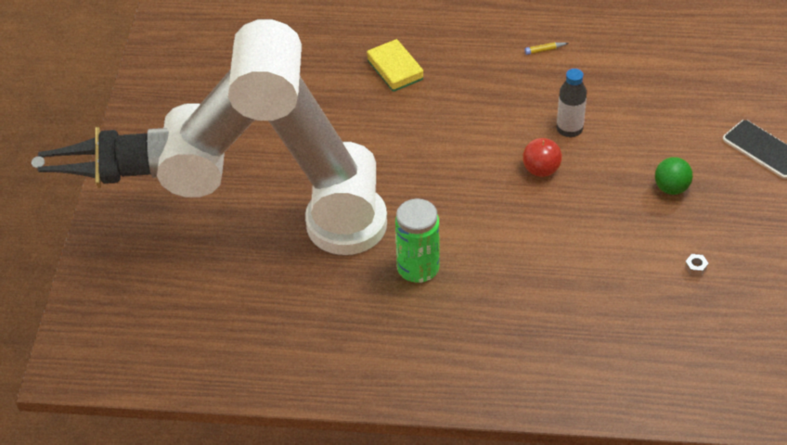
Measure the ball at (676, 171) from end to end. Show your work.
Actual span ≈ 6.4 cm
Edges: (660, 188), (686, 162)
Span in the image = sqrt((686 - 660)^2 + (188 - 162)^2) = 37 px
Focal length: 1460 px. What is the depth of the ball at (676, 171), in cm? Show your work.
Distance = focal length * actual span / span in the image = 1460 * 6.4 / 37 = 252.5 cm
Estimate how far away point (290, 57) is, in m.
2.25
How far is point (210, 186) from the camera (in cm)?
243.6
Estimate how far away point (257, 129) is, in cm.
272.3
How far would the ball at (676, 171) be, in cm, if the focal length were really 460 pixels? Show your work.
Distance = focal length * actual span / span in the image = 460 * 6.4 / 37 = 79.6 cm
